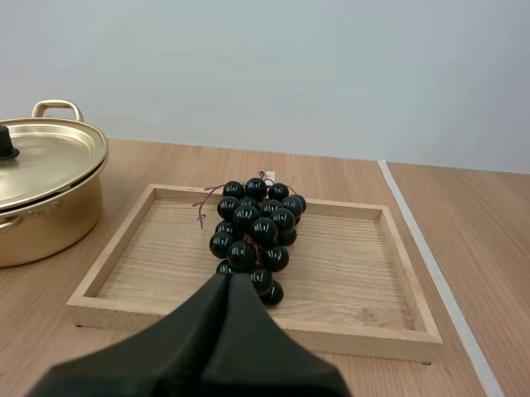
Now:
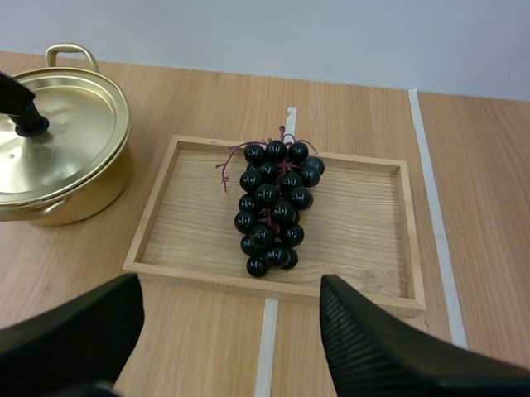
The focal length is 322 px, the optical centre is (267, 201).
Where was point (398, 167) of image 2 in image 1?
[381, 211]
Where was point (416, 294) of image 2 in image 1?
[426, 326]
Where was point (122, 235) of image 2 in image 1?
[74, 278]
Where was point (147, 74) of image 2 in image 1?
[131, 146]
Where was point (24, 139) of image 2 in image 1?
out of view
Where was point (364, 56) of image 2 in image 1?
[334, 129]
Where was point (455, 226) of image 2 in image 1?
[451, 267]
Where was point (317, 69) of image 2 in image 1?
[292, 142]
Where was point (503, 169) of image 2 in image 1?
[482, 219]
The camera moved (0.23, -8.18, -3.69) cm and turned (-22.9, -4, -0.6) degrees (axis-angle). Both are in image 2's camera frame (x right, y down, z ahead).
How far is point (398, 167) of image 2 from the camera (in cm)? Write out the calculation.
Match in image 1: (381, 211)
Lens distortion: small
Without the rotation = (381, 211) rotated by (22.9, 4, 0.6) degrees = (417, 76)
Parallax in y = 76 - 167 = -91 px
Pixels from centre = 76 - 201 = -125 px
Depth = (focal length * move down - pixels from centre * move ahead) / parallax = (322 * (-8.18) - (-125) * (-3.69)) / (-91) = (-2633.96 - 461.25) / (-91) = -3095.21 / (-91) = 34.0 cm
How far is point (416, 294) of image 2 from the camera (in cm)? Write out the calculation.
Match in image 1: (426, 326)
Lens distortion: small
Without the rotation = (426, 326) rotated by (22.9, 4, 0.6) degrees = (442, 195)
Parallax in y = 195 - 294 = -99 px
Pixels from centre = 195 - 201 = -6 px
Depth = (focal length * move down - pixels from centre * move ahead) / parallax = (322 * (-8.18) - (-6) * (-3.69)) / (-99) = (-2633.96 - 22.14) / (-99) = -2656.1 / (-99) = 26.8 cm
